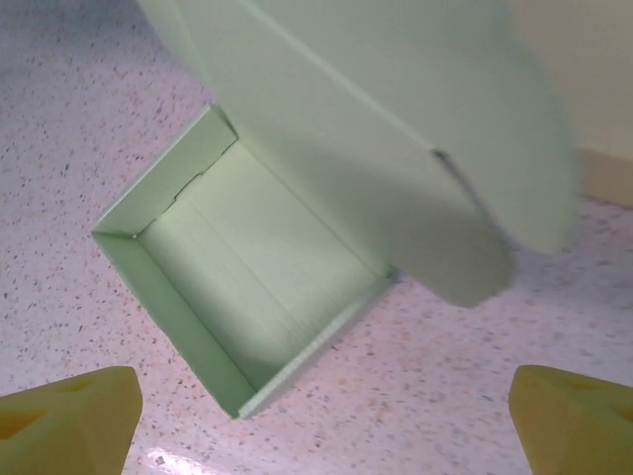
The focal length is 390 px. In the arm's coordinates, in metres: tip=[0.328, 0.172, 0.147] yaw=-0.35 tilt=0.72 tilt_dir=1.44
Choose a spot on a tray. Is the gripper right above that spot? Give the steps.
Tray: pixel (247, 287)
Where the gripper would land: (368, 357)
Gap right in the image ≈ -0.075 m
Gap up in the image ≈ 0.043 m
Image right, in the arm's axes = (cos(yaw), sin(yaw)) = (cos(-0.35), sin(-0.35)) = (0.939, -0.343)
Image up, in the arm's axes = (-sin(yaw), cos(yaw)) = (0.343, 0.939)
Move = gap right × image right + gap up × image up = -0.075 × (0.939, -0.343) + 0.043 × (0.343, 0.939) = (-0.056, 0.066) m
New position = tip + move = (0.328, 0.172) + (-0.056, 0.066) = (0.272, 0.238) m
Distance to move = √((-0.056)² + 0.066²) = 0.087 m
Lined up (within 0.02 m)? 0.087 ≥ 0.02, so no
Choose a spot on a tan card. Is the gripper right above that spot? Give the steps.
Tan card: pixel (605, 173)
Where the gripper would land: (368, 357)
Gap right in the image ≈ 0.122 m
Gap up in the image ≈ 0.087 m
Image right, in the arm's axes = (cos(yaw), sin(yaw)) = (cos(-0.35), sin(-0.35)) = (0.939, -0.343)
Image up, in the arm's axes = (-sin(yaw), cos(yaw)) = (0.343, 0.939)
Move = gap right × image right + gap up × image up = 0.122 × (0.939, -0.343) + 0.087 × (0.343, 0.939) = (0.144, 0.040) m
New position = tip + move = (0.328, 0.172) + (0.144, 0.040) = (0.472, 0.212) m
Distance to move = √(0.144² + 0.040²) = 0.149 m
Lined up (within 0.02 m)? 0.149 ≥ 0.02, so no
